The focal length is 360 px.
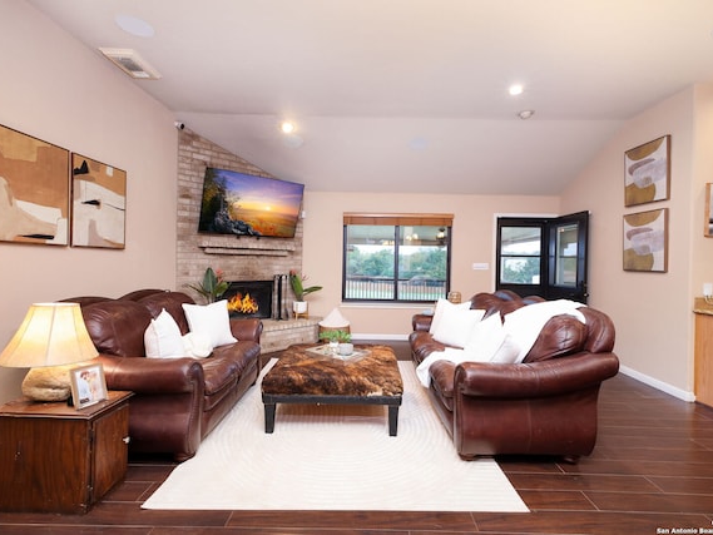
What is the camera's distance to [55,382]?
6.50ft

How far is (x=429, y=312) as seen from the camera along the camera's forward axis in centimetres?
477

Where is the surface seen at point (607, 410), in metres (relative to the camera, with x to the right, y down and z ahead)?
(2.28, 1.30, 3.21)

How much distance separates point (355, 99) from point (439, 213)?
2745mm

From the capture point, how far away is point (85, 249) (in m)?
3.12

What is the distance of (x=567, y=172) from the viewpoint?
17.6 feet

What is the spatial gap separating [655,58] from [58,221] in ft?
16.5

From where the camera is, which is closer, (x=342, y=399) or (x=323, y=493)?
(x=323, y=493)

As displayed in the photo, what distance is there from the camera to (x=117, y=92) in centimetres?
346

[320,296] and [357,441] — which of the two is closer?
[357,441]

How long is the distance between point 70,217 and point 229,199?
220cm

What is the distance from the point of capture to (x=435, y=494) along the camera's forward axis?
2.01 meters

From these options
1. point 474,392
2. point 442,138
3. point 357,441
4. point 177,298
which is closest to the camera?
point 474,392

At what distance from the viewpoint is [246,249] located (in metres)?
5.37

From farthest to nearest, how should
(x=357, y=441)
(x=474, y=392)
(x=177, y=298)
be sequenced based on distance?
(x=177, y=298) > (x=357, y=441) > (x=474, y=392)

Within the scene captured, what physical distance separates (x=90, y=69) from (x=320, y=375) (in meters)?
3.23

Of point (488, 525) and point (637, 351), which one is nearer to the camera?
point (488, 525)

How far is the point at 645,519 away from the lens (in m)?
1.82

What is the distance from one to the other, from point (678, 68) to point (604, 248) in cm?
224

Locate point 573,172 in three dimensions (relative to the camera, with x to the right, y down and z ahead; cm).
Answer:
(327, -144, 535)

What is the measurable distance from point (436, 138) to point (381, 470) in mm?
4122

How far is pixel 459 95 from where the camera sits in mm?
3733

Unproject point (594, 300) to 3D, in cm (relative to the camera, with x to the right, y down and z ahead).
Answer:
(333, 46, 495)
